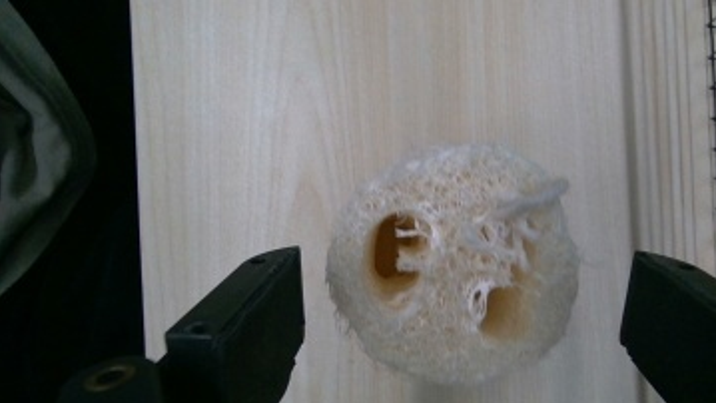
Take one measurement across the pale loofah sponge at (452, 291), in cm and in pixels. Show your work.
Physical size ≈ 5.7 cm
Opposite edges: (452, 148), (452, 382)
Size in pixels = 382 − 148 = 234 px
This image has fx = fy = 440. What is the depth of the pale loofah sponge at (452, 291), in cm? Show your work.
Depth = focal length × physical size / size in pixels = 440 × 5.7 / 234 = 10.7 cm
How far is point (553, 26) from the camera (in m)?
0.18
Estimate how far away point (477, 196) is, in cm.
10.0
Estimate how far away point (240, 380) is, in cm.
6.9
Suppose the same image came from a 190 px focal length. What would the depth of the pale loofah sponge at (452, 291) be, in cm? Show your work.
Depth = focal length × physical size / size in pixels = 190 × 5.7 / 234 = 4.6 cm
